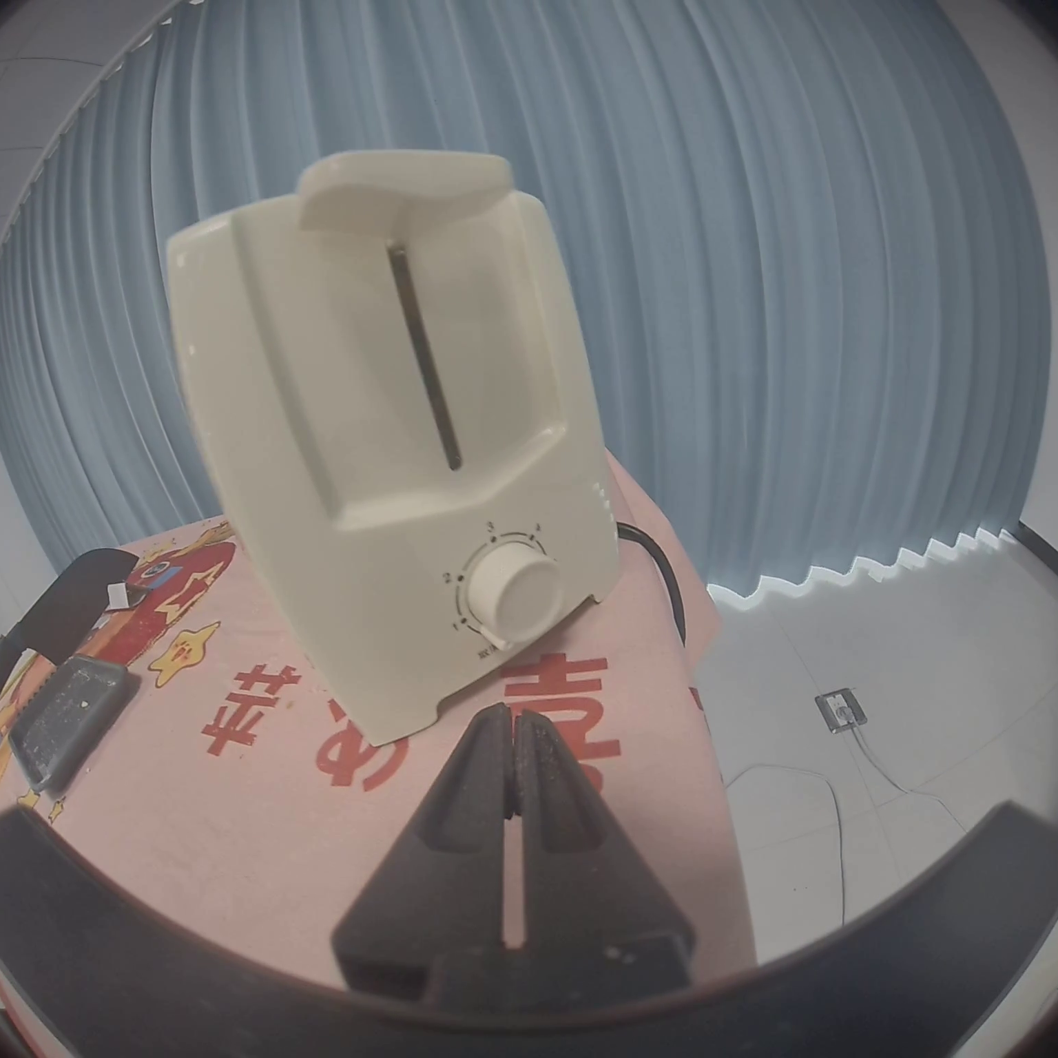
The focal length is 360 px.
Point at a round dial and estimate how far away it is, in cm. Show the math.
Location: (514, 585)
Opposite edges: (473, 613), (558, 569)
Size in pixels = sqrt((558 - 473)^2 + (613 - 569)^2) = 96 px
Actual size ≈ 2.8 cm
Depth = focal length * actual size / size in pixels = 360 * 2.8 / 96 = 10.5 cm
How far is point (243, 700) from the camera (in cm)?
13.7
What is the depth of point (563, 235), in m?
0.660
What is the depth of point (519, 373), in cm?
10.3
